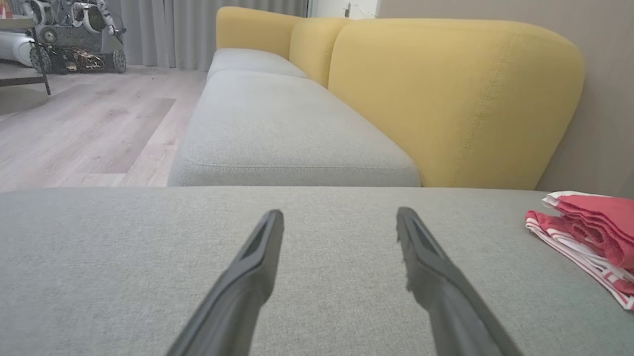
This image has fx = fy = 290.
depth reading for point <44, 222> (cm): 31.3
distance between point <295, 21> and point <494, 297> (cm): 277.7
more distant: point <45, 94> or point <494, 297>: point <45, 94>
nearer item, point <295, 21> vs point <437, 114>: point <437, 114>
